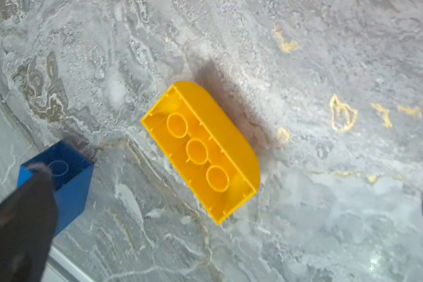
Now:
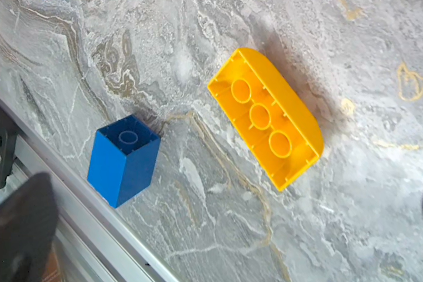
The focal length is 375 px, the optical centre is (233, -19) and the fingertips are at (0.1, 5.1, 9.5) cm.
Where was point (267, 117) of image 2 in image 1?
[204, 152]
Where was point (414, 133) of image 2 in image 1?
[344, 161]
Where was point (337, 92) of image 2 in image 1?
[273, 121]
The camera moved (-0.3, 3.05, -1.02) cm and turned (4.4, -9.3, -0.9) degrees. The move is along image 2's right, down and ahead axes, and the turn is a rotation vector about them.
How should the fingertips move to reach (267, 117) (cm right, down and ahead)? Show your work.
In image 1: (204, 152)
Lens distortion: small
With the camera's turn undone = (204, 152) rotated by (-4.4, 9.3, 0.9) degrees = (262, 188)
Parallax in y = 188 − 117 = 71 px
Pixels from centre = 188 − (-19) = 207 px
Depth = (focal length × move down − pixels from centre × move ahead) / parallax = (375 × 3.05 − 207 × (-1.02)) / 71 = (1143.75 − (-211.14)) / 71 = 1354.89 / 71 = 19.1 cm
Right of the camera ≈ 1.7 cm
Down from the camera ≈ 6.4 cm
Offset = (right, down, depth) − fingertips = (1.7, 6.4, 19.1) − (0.1, 5.1, 9.5) = (1.6, 1.3, 9.6) cm
Would closing now pinch that exact spot? no
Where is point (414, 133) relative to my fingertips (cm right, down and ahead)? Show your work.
In image 1: (344, 161)
Lens distortion: small
With the camera's turn undone = (344, 161) rotated by (-4.4, 9.3, 0.9) degrees = (417, 214)
Parallax in y = 214 − 133 = 81 px
Pixels from centre = 214 − (-19) = 233 px
Depth = (focal length × move down − pixels from centre × move ahead) / parallax = (375 × 3.05 − 233 × (-1.02)) / 81 = (1143.75 − (-237.66)) / 81 = 1381.41 / 81 = 17.1 cm
Right of the camera ≈ 8.2 cm
Down from the camera ≈ 6.4 cm
Offset = (right, down, depth) − fingertips = (8.2, 6.4, 17.1) − (0.1, 5.1, 9.5) = (8.1, 1.3, 7.6) cm
Would closing now pinch that exact spot? no
